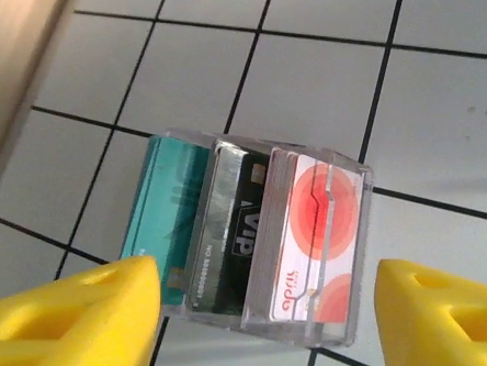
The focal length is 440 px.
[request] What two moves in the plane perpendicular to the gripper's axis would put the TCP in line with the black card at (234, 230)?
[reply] 0.7 inches left / 3.5 inches down
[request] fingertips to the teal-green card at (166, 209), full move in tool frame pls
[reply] 2.2 inches left / 3.1 inches down / 5.0 inches forward
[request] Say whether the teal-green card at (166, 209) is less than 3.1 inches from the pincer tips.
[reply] No
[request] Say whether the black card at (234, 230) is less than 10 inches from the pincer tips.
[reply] Yes
